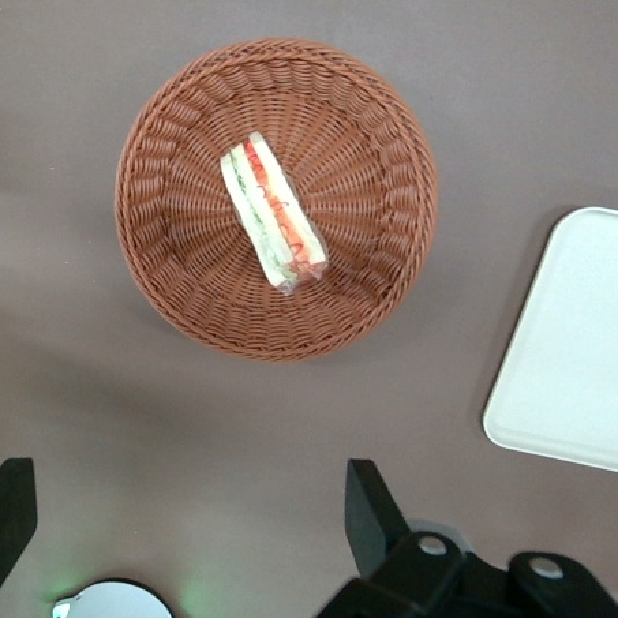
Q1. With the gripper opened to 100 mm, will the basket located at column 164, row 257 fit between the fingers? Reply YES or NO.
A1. NO

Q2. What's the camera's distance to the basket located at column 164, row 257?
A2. roughly 543 mm

